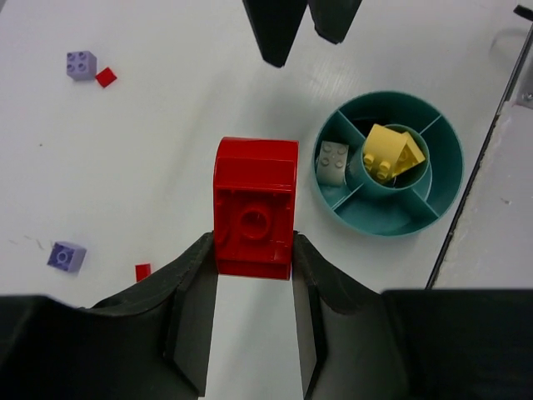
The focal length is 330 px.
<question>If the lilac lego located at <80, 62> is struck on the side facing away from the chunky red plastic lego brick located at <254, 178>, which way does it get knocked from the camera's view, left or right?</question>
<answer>right</answer>
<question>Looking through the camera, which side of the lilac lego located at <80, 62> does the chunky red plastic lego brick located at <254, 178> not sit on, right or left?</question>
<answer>left</answer>
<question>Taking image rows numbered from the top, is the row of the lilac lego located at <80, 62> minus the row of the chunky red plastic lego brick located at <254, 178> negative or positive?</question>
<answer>negative</answer>
